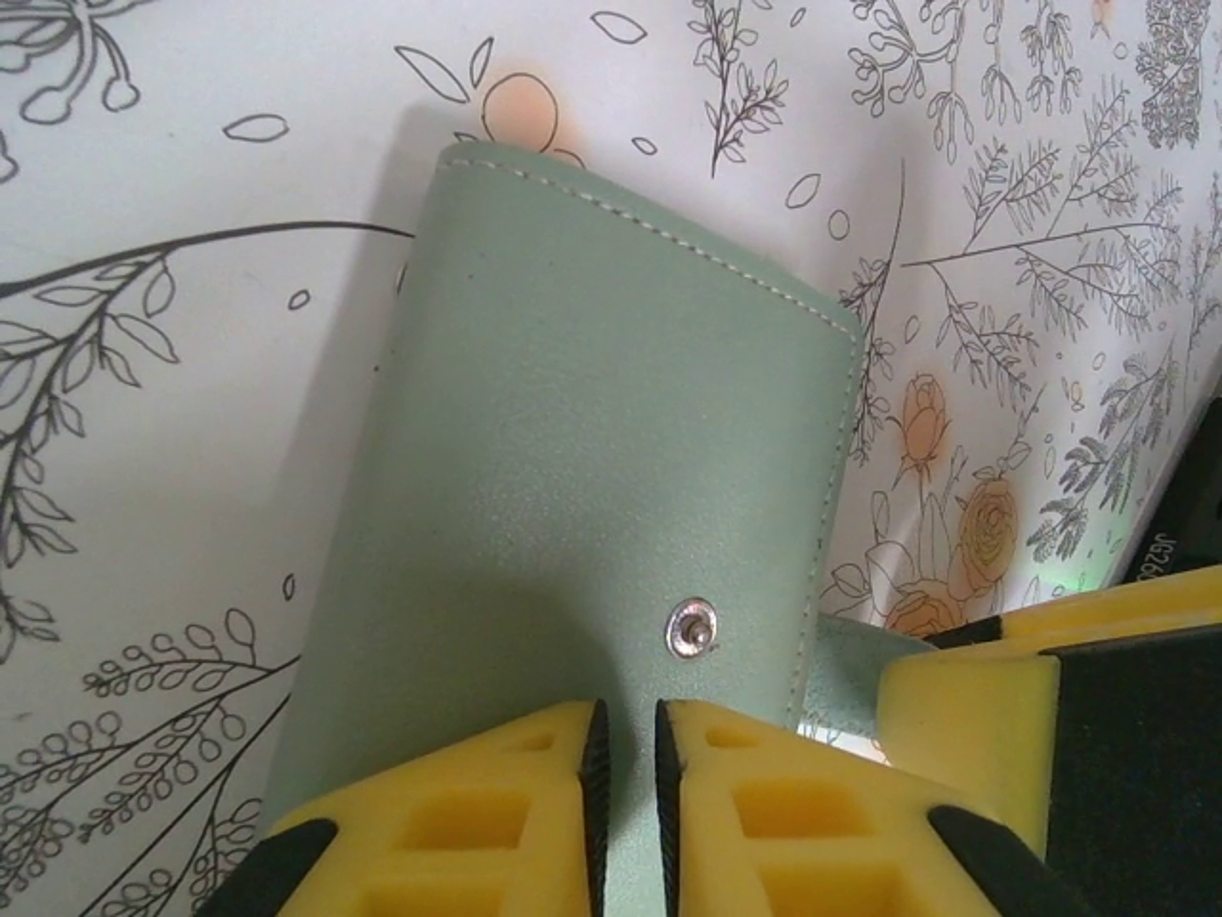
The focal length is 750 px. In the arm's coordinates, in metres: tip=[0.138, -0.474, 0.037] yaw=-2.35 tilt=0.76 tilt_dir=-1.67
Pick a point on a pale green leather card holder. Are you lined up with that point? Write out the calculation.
Pale green leather card holder: at (608, 430)
Spot straight below the gripper: (618, 726)
Gap right in the image ≈ -0.003 m
Gap up in the image ≈ 0.037 m
Image right, in the arm's axes = (cos(yaw), sin(yaw)) = (cos(-2.35), sin(-2.35)) = (-0.703, -0.711)
Image up, in the arm's axes = (-sin(yaw), cos(yaw)) = (0.711, -0.703)
Move = gap right × image right + gap up × image up = -0.003 × (-0.703, -0.711) + 0.037 × (0.711, -0.703) = (0.028, -0.024) m
Goal = tip + move = (0.138, -0.474) + (0.028, -0.024) = (0.166, -0.498) m
Length of the move = √(0.028² + (-0.024)²) = 0.037 m
Lined up (within 0.02 m)? 0.037 ≥ 0.02, so no
